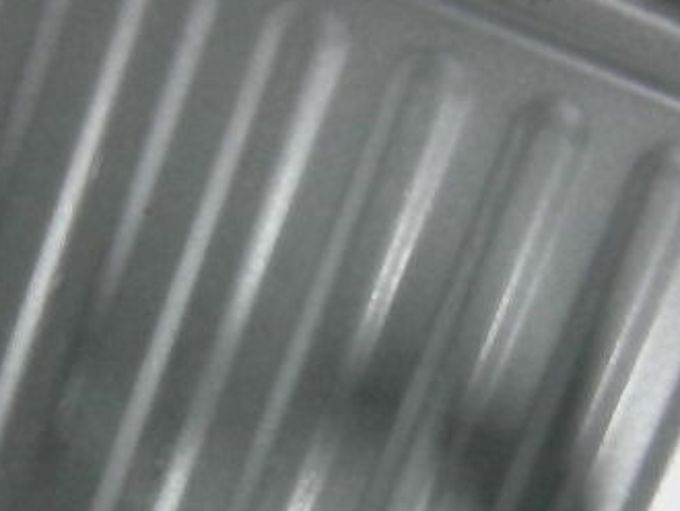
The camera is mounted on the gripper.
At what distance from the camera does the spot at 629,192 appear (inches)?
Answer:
5.9 inches
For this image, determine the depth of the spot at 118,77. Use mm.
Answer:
145 millimeters
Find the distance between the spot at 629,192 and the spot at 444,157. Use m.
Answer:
0.030 meters
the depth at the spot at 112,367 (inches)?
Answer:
5.8 inches
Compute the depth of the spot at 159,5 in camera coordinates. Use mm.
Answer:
144 millimeters
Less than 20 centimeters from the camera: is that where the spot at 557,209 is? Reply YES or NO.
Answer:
YES
